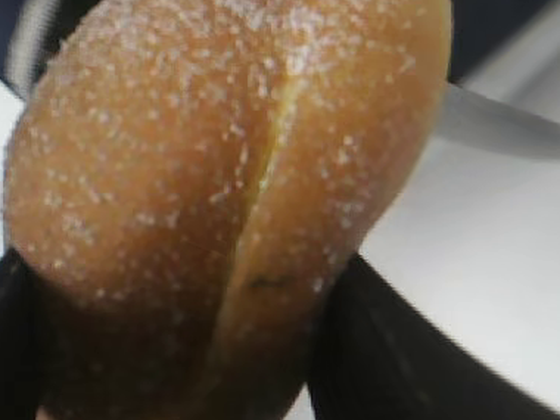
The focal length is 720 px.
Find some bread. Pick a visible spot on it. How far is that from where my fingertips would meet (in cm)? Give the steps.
Where the fingertips would meet: pixel (176, 294), depth: about 12.1 cm
Bread: pixel (224, 155), depth: about 9.6 cm
Forward = object depth - fingertip depth = 9.6 - 12.1 = -2.5 cm
Right of the fingertips: about 0.7 cm
Down from the fingertips: about -2.4 cm
Total distance = sqrt(forward^2 + right^2 + down^2) = sqrt((-2.5)^2 + 0.7^2 + (-2.4)^2) = 3.5 cm
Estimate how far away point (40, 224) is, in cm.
10.4
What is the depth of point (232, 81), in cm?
9.7
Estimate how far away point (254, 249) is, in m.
0.10
